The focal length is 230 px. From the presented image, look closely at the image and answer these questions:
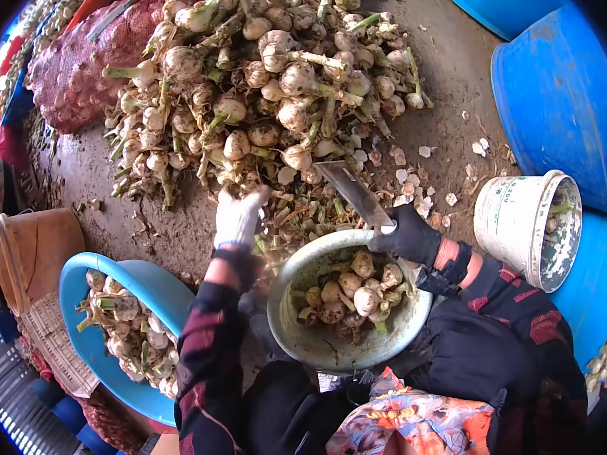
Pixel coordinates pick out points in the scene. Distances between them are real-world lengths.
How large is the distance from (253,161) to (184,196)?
0.198m

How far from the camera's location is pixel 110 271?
1.017ft

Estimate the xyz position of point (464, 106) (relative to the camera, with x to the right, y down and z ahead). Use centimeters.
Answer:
(41.4, -31.2, 42.9)

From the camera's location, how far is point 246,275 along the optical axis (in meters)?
0.372

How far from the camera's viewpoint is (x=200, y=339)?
0.864 feet

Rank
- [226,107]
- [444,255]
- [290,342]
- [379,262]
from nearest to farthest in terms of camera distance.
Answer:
[444,255]
[226,107]
[290,342]
[379,262]

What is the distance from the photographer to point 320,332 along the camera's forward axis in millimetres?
522

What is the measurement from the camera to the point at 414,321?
0.437m

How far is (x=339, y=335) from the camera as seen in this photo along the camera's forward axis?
51.0 centimetres

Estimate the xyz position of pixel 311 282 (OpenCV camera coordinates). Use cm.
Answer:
(1.7, 12.3, 51.0)

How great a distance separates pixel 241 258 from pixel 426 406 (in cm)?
32.2

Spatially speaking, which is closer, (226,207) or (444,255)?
(444,255)

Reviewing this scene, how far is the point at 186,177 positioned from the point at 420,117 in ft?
1.840

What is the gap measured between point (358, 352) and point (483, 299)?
341 millimetres

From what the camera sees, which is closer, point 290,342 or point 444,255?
point 444,255

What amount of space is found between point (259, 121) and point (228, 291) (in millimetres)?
312

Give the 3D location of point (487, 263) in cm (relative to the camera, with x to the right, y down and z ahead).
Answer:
(25.3, 4.8, 24.2)

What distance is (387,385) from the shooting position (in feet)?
1.050

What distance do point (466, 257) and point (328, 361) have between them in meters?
0.369

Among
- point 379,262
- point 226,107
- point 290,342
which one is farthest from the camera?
point 379,262

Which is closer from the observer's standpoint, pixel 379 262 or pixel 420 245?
pixel 420 245

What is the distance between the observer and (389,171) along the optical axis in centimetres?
48.0

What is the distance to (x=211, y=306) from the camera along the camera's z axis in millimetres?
289
